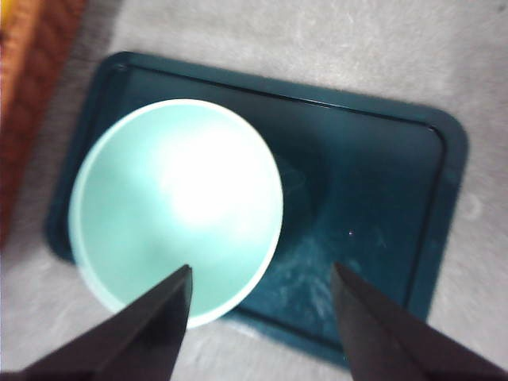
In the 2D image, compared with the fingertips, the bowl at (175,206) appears higher.
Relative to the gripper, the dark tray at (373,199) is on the right.
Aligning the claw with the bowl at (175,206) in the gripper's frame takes 5.9 centimeters left and 2.8 centimeters down.
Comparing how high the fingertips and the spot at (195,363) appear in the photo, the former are higher.
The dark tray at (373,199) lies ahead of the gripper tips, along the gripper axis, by 9.9 centimeters.
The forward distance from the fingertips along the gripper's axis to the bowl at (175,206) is 12.2 centimeters.
